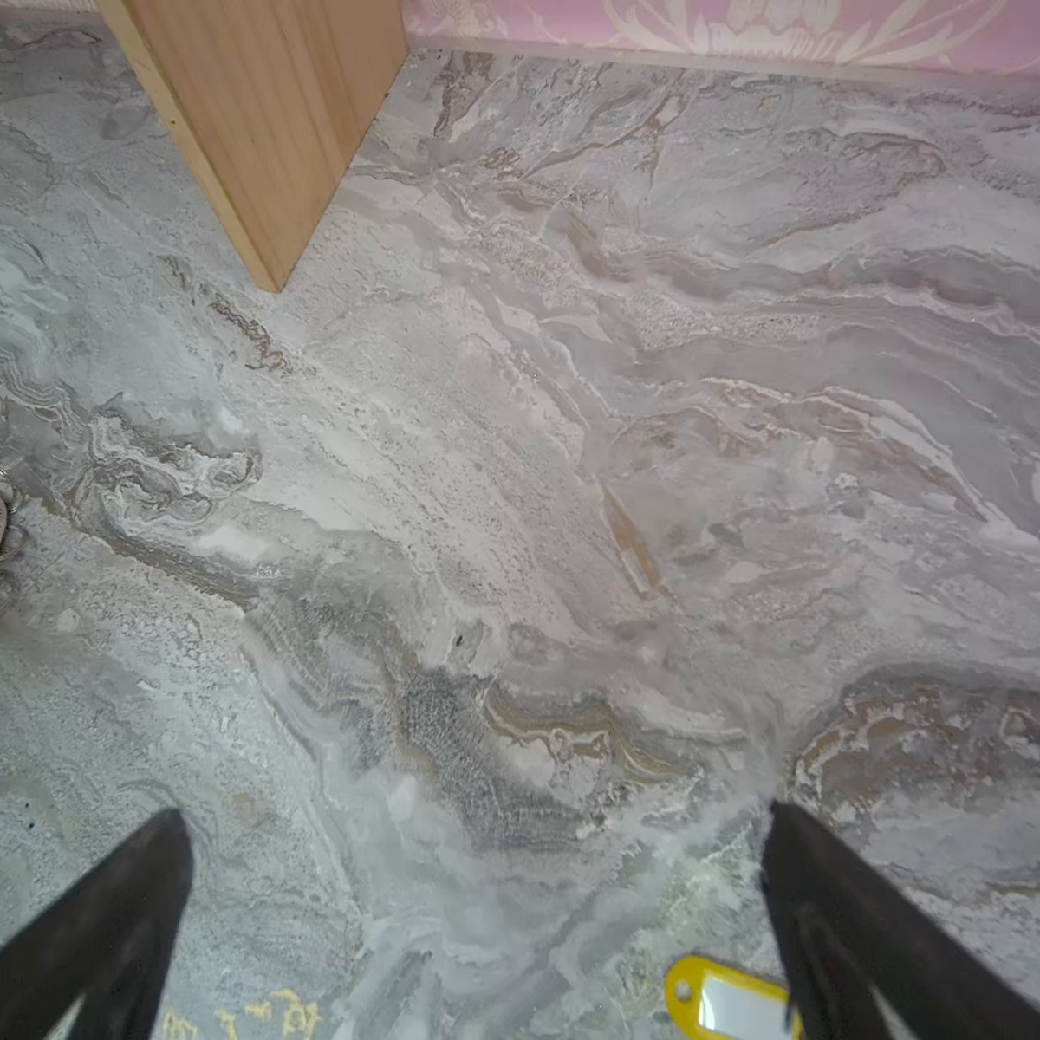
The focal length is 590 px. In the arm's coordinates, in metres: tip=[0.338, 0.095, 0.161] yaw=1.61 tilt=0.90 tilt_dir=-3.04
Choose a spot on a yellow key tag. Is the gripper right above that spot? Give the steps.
Yellow key tag: at (725, 997)
Spot straight below the gripper: (499, 810)
Error right in the image ≈ 0.076 m
Error up in the image ≈ -0.055 m
Image right, in the arm's axes = (cos(yaw), sin(yaw)) = (cos(1.61), sin(1.61)) = (-0.039, 0.999)
Image up, in the arm's axes = (-sin(yaw), cos(yaw)) = (-0.999, -0.039)
Move = error right * image right + error up * image up = 0.076 * (-0.039, 0.999) + (-0.055) * (-0.999, -0.039) = (0.052, 0.078) m
Goal = tip + move = (0.338, 0.095) + (0.052, 0.078) = (0.390, 0.173) m
Distance to move = sqrt(0.052^2 + 0.078^2) = 0.094 m
Lined up (within 0.02 m)? 0.094 >= 0.02, so no
